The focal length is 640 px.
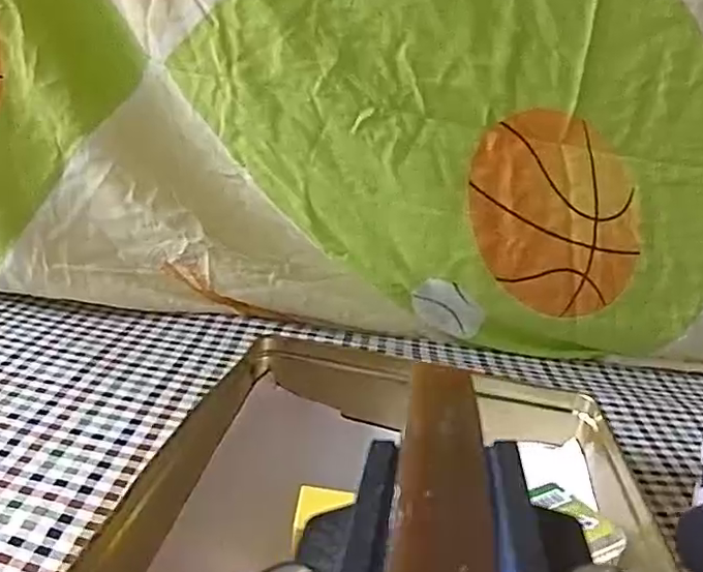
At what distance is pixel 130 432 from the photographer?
1.077 feet

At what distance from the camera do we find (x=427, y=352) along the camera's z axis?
1.639 feet

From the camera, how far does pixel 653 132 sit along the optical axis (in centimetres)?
44.5

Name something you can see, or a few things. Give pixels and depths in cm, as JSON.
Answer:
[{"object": "shallow gold tin tray", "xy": [172, 474], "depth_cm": 24.5}, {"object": "brown comb", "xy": [437, 525], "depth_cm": 9.2}]

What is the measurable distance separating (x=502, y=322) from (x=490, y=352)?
0.108 ft

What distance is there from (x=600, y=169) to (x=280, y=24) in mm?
261

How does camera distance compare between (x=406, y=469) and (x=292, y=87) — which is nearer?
(x=406, y=469)

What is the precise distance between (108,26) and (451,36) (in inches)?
10.04

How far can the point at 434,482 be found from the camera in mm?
102

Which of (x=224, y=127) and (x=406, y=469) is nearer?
(x=406, y=469)

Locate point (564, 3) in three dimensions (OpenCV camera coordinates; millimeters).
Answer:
(152, -211, 415)

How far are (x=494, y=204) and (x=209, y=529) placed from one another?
311 millimetres

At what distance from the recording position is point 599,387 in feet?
1.554

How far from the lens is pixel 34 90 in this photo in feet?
1.390

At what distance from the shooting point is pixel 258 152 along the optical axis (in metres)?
0.453

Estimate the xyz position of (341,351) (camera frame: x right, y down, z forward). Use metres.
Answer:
(-0.006, 0.037, 0.358)

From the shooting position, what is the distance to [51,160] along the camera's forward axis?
443 millimetres

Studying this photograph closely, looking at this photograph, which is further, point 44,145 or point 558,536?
point 44,145
